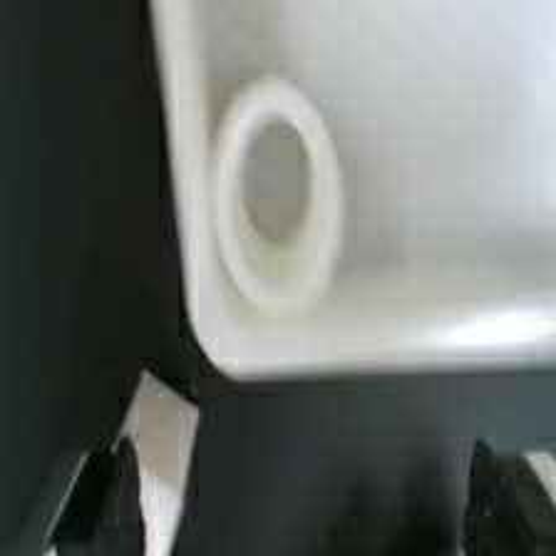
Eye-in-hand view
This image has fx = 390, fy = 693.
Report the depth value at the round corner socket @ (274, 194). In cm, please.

13.2 cm

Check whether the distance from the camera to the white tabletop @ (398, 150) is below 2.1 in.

nope

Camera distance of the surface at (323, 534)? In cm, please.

15.5 cm

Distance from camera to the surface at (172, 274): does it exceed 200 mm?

nope

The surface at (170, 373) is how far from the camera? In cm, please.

14.3 cm

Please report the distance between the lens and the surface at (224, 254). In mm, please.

108 mm

